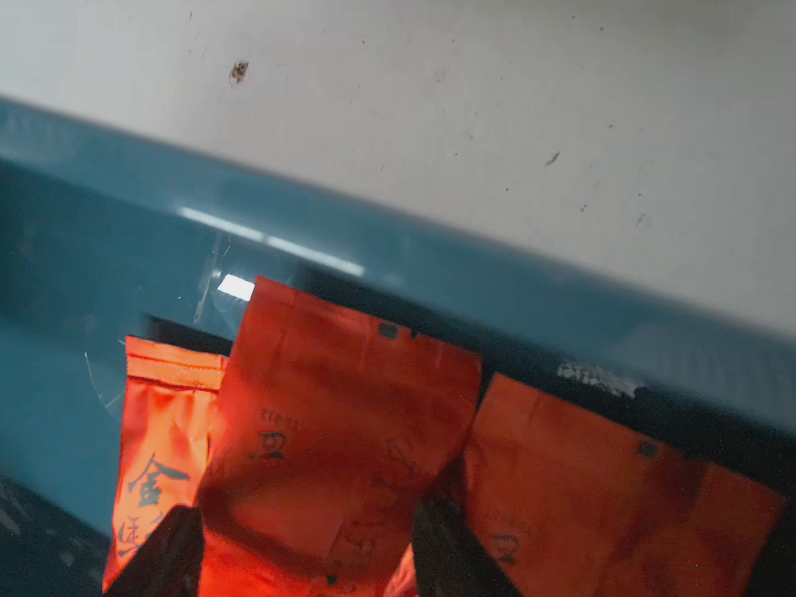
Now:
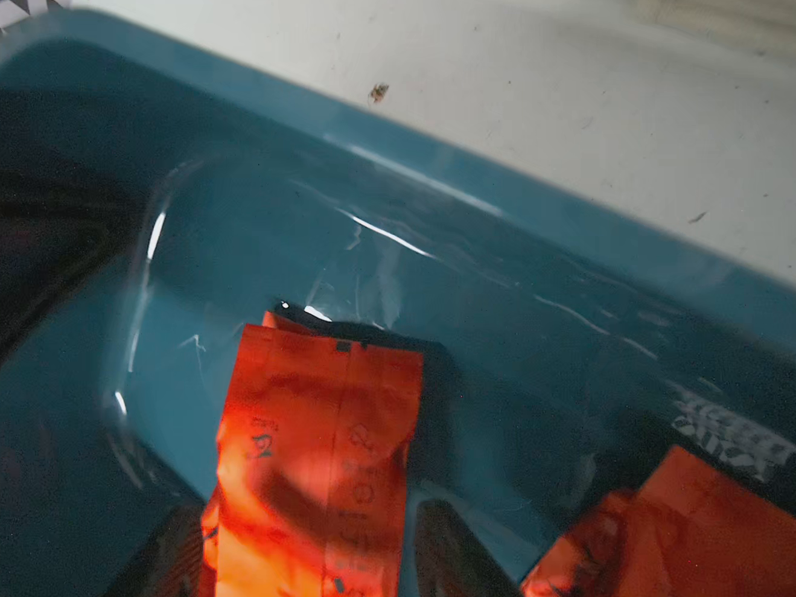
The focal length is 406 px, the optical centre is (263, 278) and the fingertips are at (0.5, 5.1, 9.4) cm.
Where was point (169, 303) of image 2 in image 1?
[10, 335]
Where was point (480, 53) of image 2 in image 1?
[333, 12]
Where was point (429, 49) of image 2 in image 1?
[282, 15]
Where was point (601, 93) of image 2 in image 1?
[451, 39]
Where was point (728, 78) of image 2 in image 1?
[563, 7]
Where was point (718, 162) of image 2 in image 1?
[564, 99]
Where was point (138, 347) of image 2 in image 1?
out of view
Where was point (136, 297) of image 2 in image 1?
out of view
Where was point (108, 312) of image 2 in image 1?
out of view
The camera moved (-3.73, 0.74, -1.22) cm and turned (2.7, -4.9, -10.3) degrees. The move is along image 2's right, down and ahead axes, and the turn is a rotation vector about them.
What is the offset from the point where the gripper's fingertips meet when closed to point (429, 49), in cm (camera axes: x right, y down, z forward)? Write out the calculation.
Same point in image 1: (282, 15)
Lens distortion: small
Corrected for the turn = (282, 15) rotated by (-2.7, 4.9, 10.3) degrees = (360, 49)
Shift in x = 360 - 429 = -69 px
Pixels from centre = 360 - 263 = 97 px
Depth = (focal length * move right - pixels from centre * move ahead) / shift = (406 * (-3.73) - 97 * (-1.22)) / (-69) = (-1514.38 - (-118.34)) / (-69) = -1396.04 / (-69) = 20.2 cm
Right of the camera ≈ 8.2 cm
Down from the camera ≈ -10.7 cm
Offset = (right, down, depth) - fingertips = (8.2, -10.7, 20.2) - (0.5, 5.1, 9.4) = (7.7, -15.8, 10.8) cm
Between the fingers? no
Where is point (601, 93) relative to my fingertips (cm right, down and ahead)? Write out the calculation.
Same point in image 1: (451, 39)
Lens distortion: small
Corrected for the turn = (451, 39) rotated by (-2.7, 4.9, 10.3) degrees = (529, 94)
Shift in x = 529 - 601 = -72 px
Pixels from centre = 529 - 263 = 266 px
Depth = (focal length * move right - pixels from centre * move ahead) / shift = (406 * (-3.73) - 266 * (-1.22)) / (-72) = (-1514.38 - (-324.52)) / (-72) = -1189.86 / (-72) = 16.5 cm
Right of the camera ≈ 13.7 cm
Down from the camera ≈ -7.0 cm
Offset = (right, down, depth) - fingertips = (13.7, -7.0, 16.5) - (0.5, 5.1, 9.4) = (13.2, -12.1, 7.1) cm
Between the fingers? no
